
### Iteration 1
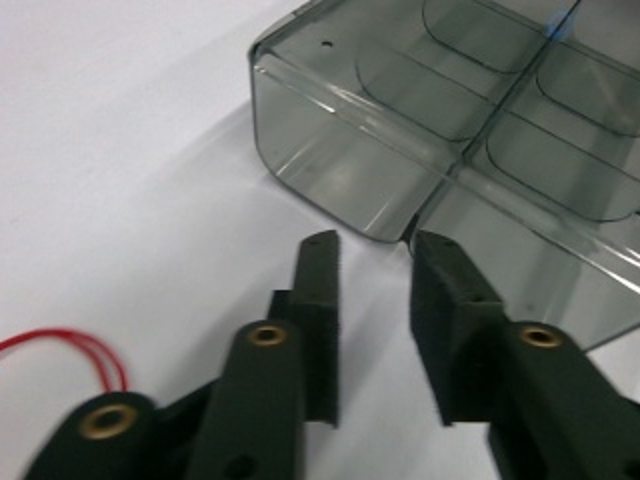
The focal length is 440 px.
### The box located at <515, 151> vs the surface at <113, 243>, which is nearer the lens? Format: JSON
{"value": "surface at <113, 243>"}

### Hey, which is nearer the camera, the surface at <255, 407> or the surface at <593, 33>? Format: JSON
{"value": "surface at <255, 407>"}

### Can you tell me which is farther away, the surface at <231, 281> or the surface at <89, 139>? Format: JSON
{"value": "surface at <89, 139>"}


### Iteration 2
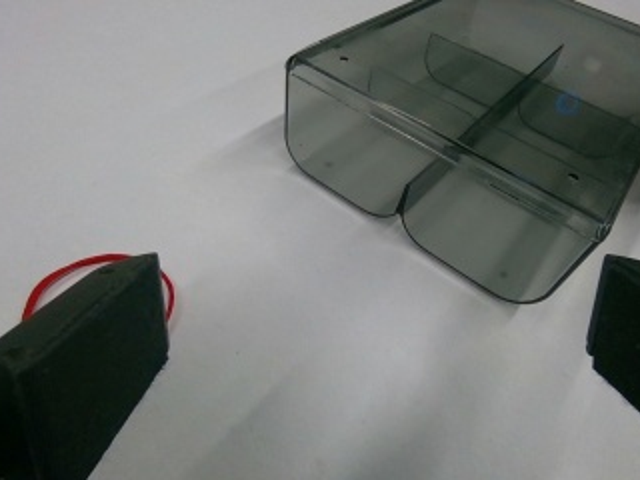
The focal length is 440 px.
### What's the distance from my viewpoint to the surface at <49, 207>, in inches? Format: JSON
{"value_in": 6.7}

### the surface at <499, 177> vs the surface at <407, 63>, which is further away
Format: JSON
{"value": "surface at <407, 63>"}

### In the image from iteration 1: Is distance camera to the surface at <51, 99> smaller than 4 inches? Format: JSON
{"value": false}


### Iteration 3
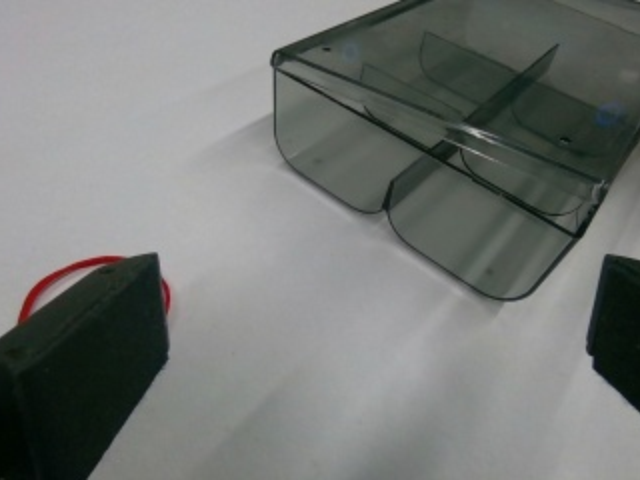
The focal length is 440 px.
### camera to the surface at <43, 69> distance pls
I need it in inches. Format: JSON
{"value_in": 9.1}

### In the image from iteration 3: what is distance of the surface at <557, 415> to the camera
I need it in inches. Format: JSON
{"value_in": 5.4}

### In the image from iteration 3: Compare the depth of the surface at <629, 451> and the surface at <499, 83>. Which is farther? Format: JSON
{"value": "surface at <499, 83>"}

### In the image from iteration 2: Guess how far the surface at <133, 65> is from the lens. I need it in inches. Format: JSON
{"value_in": 9.5}

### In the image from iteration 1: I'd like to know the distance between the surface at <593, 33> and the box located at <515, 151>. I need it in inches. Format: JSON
{"value_in": 4.0}

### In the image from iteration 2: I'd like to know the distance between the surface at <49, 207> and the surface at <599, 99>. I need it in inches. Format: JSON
{"value_in": 11.6}

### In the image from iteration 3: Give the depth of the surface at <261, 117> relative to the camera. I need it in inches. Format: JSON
{"value_in": 8.7}

